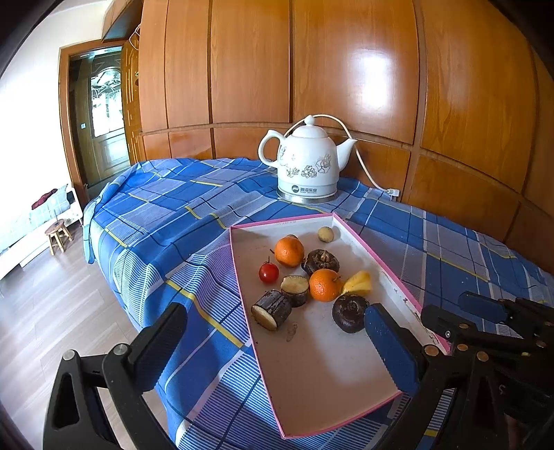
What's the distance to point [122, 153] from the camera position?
3.083 metres.

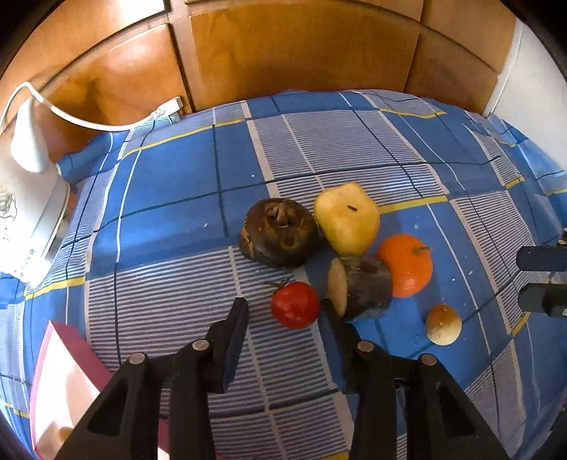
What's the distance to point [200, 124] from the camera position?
0.216 metres.

